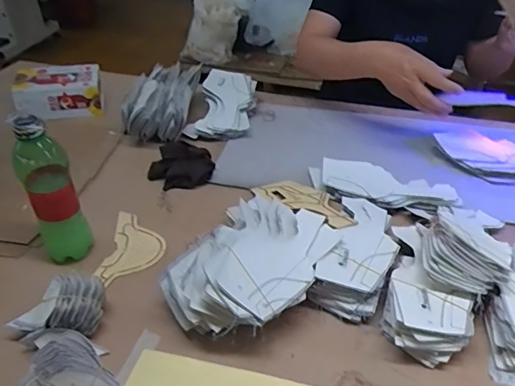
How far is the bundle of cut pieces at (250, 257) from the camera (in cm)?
60.3
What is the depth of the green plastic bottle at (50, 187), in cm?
61.4
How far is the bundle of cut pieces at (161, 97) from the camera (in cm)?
92.6
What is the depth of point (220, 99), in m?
0.917
